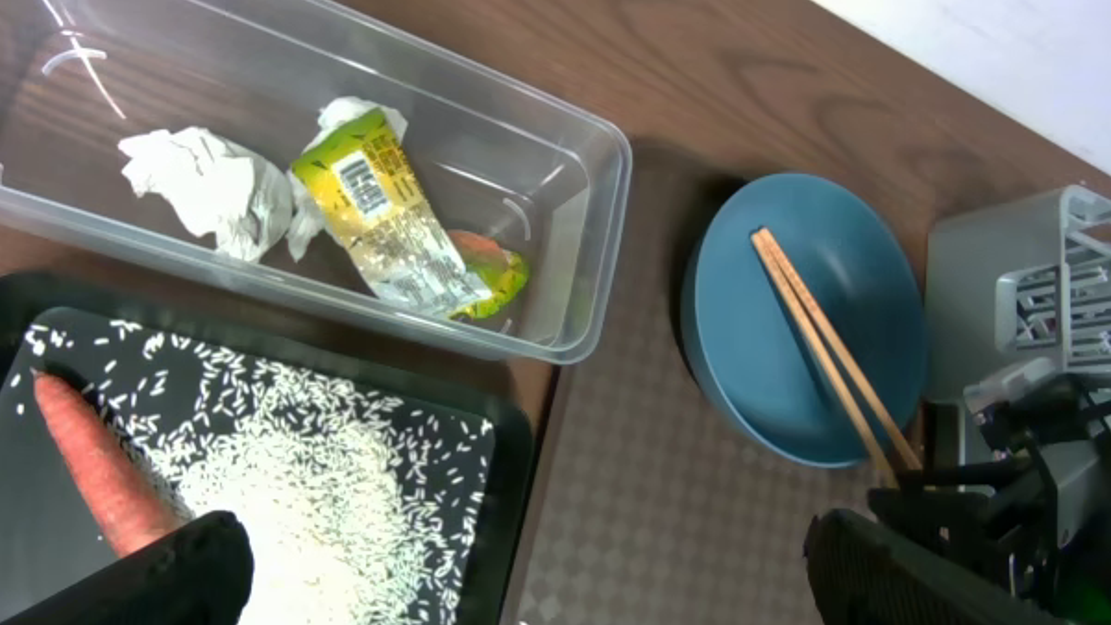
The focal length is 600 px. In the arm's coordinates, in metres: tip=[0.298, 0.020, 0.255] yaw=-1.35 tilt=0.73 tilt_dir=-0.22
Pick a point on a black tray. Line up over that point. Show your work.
Black tray: pixel (13, 298)
Spot straight below the gripper: (356, 472)
Gap right in the image ≈ -0.170 m
Gap up in the image ≈ 0.084 m
Image right, in the arm's axes = (cos(yaw), sin(yaw)) = (cos(-1.35), sin(-1.35)) = (0.219, -0.976)
Image up, in the arm's axes = (-sin(yaw), cos(yaw)) = (0.976, 0.219)
Move = gap right · image right + gap up · image up = -0.170 · (0.219, -0.976) + 0.084 · (0.976, 0.219) = (0.045, 0.184) m
Target = tip + move = (0.298, 0.020) + (0.045, 0.184) = (0.343, 0.204) m
Length of the move = √(0.045² + 0.184²) = 0.189 m
Already lined up (within 0.02 m)? 0.189 ≥ 0.02, so no
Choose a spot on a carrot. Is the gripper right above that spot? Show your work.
Carrot: pixel (137, 520)
Spot straight below the gripper: (356, 472)
Gap right in the image ≈ -0.101 m
Gap up in the image ≈ -0.021 m
Image right, in the arm's axes = (cos(yaw), sin(yaw)) = (cos(-1.35), sin(-1.35)) = (0.219, -0.976)
Image up, in the arm's axes = (-sin(yaw), cos(yaw)) = (0.976, 0.219)
Move = gap right · image right + gap up · image up = -0.101 · (0.219, -0.976) + (-0.021) · (0.976, 0.219) = (-0.043, 0.094) m
Target = tip + move = (0.298, 0.020) + (-0.043, 0.094) = (0.255, 0.114) m
Length of the move = √((-0.043)² + 0.094²) = 0.103 m
Lined up (within 0.02 m)? 0.103 ≥ 0.02, so no
